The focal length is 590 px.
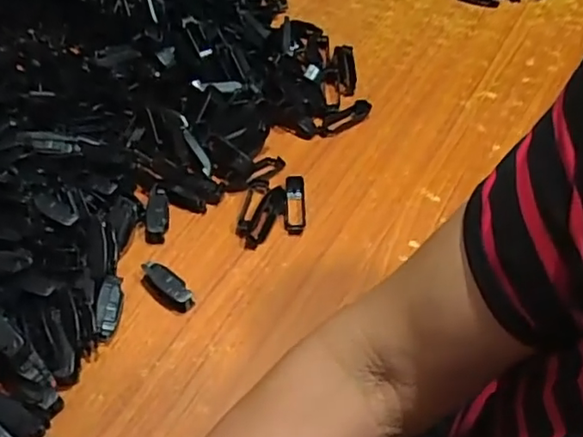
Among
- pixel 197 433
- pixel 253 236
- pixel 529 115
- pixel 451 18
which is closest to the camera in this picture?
pixel 197 433

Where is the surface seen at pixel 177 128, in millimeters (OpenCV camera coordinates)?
(-100, -78, 523)

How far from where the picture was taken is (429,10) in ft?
2.256

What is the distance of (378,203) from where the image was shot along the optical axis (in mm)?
504

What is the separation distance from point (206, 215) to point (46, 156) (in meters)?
0.135

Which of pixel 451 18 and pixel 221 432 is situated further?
pixel 451 18

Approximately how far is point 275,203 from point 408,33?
29.9 centimetres

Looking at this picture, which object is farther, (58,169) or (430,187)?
(430,187)

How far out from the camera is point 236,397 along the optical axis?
15.73 inches

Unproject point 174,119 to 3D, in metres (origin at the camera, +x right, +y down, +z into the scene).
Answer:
(-0.104, -0.087, 0.530)

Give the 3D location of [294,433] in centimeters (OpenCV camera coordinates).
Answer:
(0.1, 10.6, 28.1)

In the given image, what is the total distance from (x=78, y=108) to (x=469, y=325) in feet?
1.354

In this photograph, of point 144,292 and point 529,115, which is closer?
point 144,292

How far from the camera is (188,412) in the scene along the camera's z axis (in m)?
0.390

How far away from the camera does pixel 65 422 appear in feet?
1.252

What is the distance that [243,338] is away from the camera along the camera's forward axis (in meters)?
0.424

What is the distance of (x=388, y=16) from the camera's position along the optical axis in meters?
0.680

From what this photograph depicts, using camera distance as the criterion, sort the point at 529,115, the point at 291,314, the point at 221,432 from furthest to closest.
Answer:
1. the point at 529,115
2. the point at 291,314
3. the point at 221,432

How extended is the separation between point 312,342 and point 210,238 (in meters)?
0.203

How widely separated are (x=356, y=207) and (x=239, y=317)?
143 millimetres

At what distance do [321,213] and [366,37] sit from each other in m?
0.258

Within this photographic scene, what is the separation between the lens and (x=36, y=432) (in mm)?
375

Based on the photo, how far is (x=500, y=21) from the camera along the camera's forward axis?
68.5 centimetres
